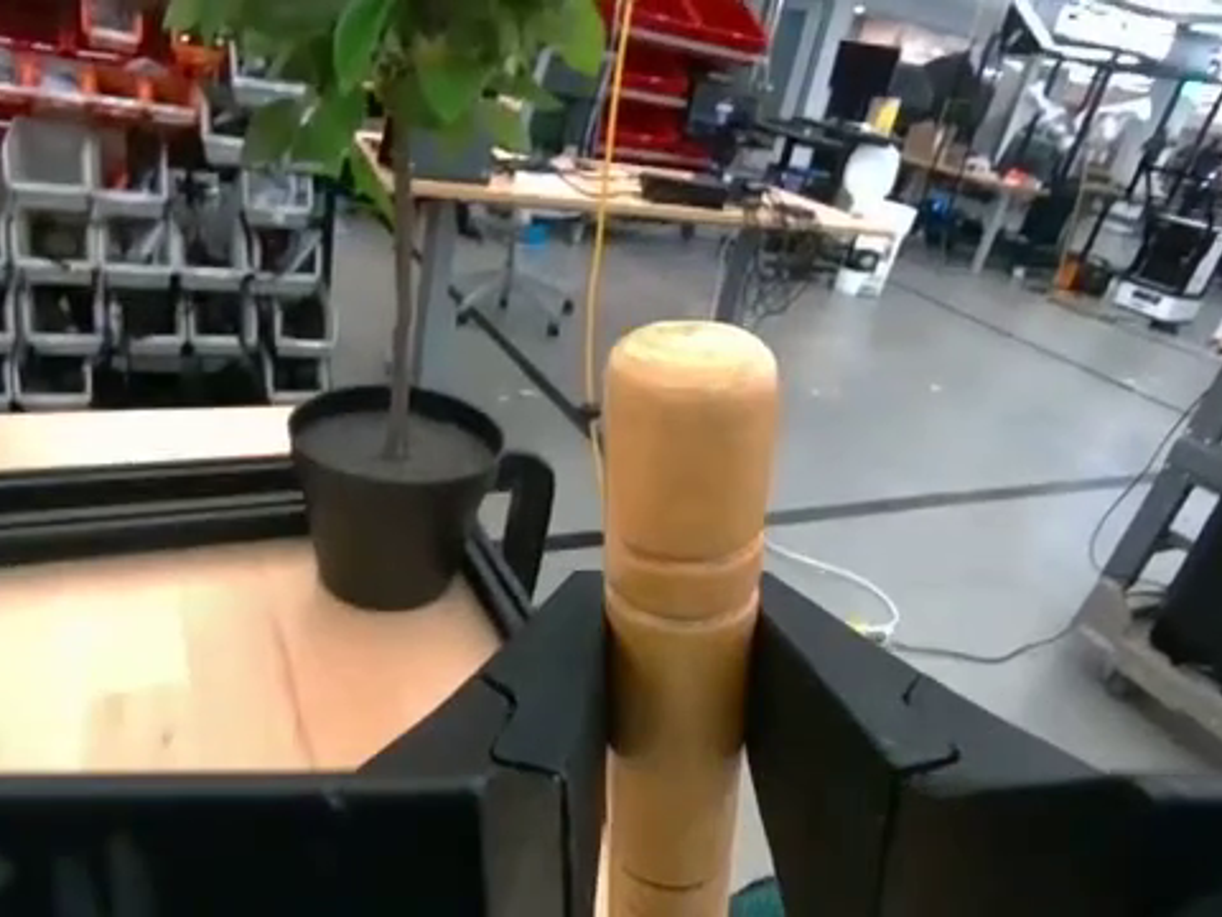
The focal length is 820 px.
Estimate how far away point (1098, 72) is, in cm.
513.4
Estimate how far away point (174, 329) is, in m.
1.965
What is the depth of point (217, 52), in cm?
178.4
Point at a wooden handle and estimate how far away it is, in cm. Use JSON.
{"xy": [691, 385], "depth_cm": 7.8}
